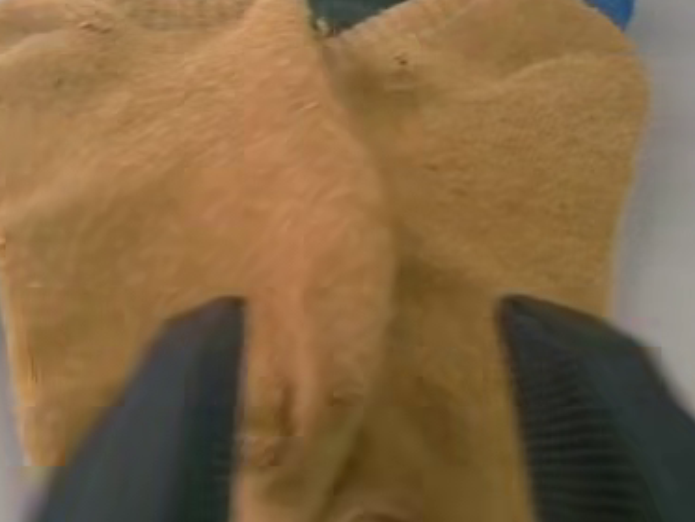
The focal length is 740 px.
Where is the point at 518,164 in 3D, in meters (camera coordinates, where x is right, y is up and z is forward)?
(0.038, 0.021, 0.167)

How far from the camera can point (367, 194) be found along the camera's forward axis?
0.132 meters

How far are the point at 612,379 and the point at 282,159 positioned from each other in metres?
0.085

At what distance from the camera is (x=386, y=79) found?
0.180m

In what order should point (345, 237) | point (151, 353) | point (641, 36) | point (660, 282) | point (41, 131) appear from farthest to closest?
point (641, 36) → point (41, 131) → point (660, 282) → point (345, 237) → point (151, 353)

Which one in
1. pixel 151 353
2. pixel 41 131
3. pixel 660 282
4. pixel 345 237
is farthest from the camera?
pixel 41 131

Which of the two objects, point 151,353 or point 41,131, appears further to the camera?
point 41,131

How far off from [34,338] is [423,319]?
75mm

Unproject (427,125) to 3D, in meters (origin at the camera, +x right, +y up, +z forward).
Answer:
(0.018, 0.032, 0.173)

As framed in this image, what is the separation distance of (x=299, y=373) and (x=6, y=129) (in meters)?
0.107

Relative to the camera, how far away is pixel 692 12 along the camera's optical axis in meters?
0.207

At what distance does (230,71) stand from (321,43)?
0.026 meters

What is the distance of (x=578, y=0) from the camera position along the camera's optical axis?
0.197 metres

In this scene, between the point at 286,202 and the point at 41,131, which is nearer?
the point at 286,202

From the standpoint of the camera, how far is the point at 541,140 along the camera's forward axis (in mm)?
172

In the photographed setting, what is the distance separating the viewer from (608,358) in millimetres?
83

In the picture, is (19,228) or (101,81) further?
(101,81)

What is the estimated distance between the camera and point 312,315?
0.118 m

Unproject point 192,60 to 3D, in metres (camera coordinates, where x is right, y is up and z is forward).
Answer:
(-0.039, 0.050, 0.182)

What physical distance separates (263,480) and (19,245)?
7.5cm

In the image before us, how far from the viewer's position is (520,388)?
0.335 feet

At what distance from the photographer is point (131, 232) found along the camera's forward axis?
0.149 metres
